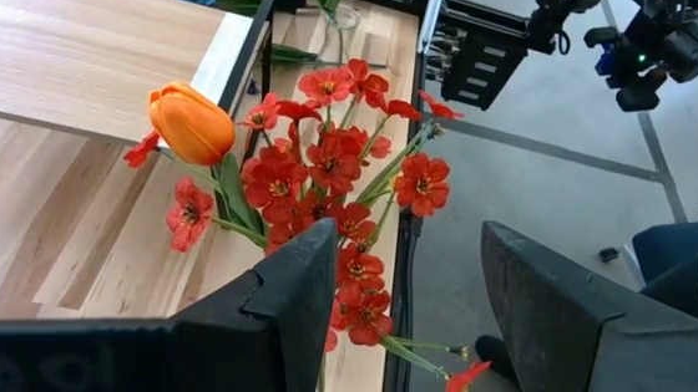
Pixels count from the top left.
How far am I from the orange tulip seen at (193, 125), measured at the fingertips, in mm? About 135 mm
